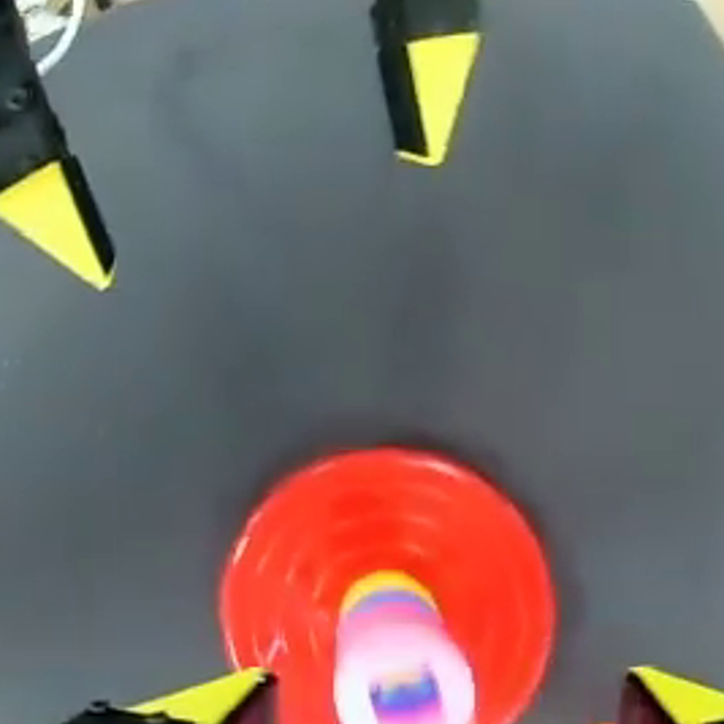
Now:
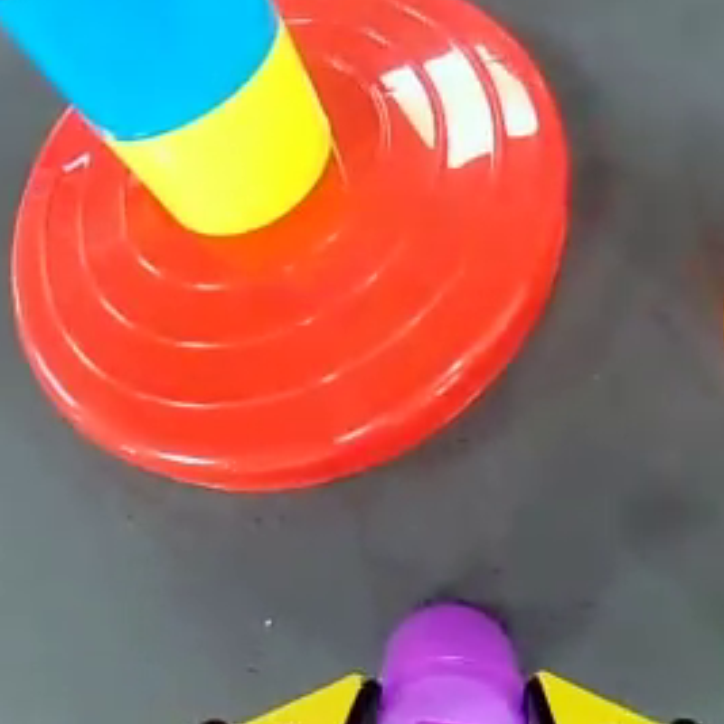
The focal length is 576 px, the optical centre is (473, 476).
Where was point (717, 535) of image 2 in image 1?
out of view
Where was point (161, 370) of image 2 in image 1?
[321, 712]
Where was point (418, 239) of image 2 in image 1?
hidden
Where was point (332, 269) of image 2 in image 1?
hidden
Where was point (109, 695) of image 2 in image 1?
out of view
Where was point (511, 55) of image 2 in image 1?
[545, 605]
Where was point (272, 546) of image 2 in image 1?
out of view
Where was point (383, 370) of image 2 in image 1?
out of view
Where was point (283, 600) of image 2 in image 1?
out of view
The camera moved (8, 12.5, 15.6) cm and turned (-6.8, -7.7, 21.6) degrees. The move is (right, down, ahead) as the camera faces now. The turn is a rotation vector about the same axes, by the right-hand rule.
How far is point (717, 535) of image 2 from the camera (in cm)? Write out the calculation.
In image 1: out of view, so can't triangulate
Depth by eye ≈ 15.2 cm
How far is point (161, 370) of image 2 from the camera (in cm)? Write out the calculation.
In image 1: (321, 712)
Lens distortion: too large to triangulate
Depth by eye ≈ 12.5 cm
